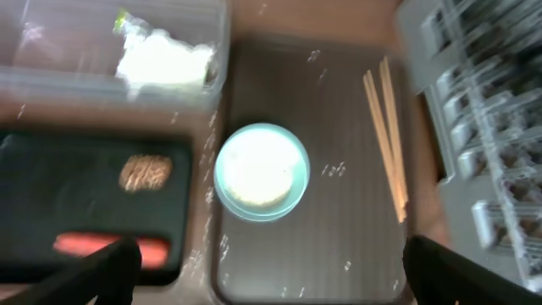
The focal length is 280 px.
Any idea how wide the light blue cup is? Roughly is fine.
Approximately 125 mm
